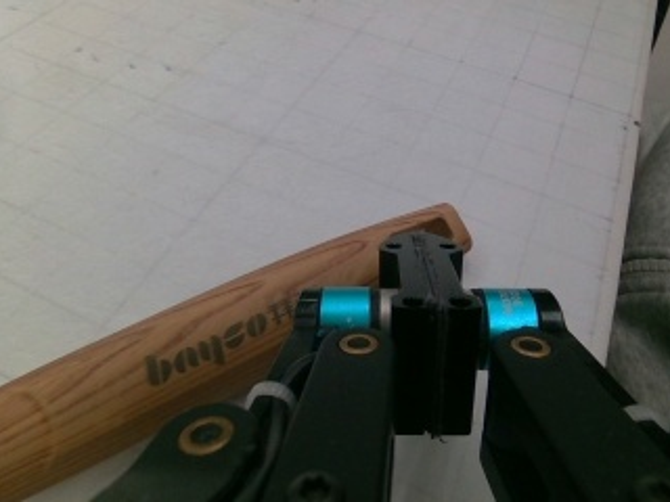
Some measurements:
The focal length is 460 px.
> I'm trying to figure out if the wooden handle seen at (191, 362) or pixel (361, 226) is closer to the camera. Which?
It's the wooden handle seen at (191, 362).
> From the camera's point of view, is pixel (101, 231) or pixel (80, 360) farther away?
Looks like pixel (101, 231).
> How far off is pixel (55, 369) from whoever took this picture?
Its depth is about 4.0 in.
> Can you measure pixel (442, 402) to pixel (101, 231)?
4.5 in or so.
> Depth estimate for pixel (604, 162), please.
The depth is 6.2 in.
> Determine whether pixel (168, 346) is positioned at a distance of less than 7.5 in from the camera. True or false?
True.
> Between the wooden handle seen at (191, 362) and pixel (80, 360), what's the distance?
It's about 0.9 in.
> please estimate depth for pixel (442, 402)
Maybe 2.9 in.
